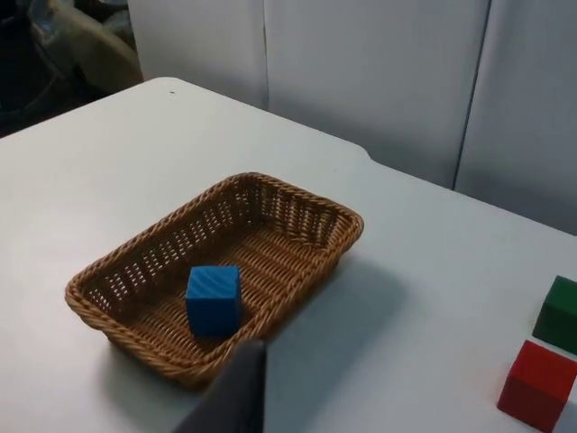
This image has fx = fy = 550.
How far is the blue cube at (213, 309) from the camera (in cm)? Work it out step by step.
Real size ≈ 7.1 cm
Edge pixels: (213, 266), (213, 336)
Size in the image = 336 − 266 = 70 px
Depth = focal length × real size / size in the image = 550 × 7.1 / 70 = 55.8 cm
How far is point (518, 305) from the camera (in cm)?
62.1
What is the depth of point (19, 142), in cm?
91.3
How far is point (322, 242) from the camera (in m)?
0.675
